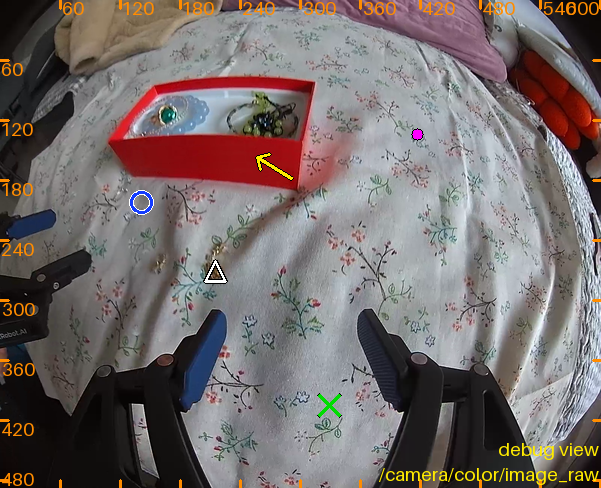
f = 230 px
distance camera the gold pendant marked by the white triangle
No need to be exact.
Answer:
170 millimeters
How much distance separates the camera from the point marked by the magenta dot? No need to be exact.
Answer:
221 millimeters
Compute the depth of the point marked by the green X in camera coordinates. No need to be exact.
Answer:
134 millimeters
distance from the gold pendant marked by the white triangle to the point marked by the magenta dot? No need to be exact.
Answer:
265 millimeters
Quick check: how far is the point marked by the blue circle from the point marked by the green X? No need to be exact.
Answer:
239 millimeters
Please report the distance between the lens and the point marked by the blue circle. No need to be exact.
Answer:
186 millimeters
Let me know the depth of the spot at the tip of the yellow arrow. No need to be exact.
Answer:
159 millimeters
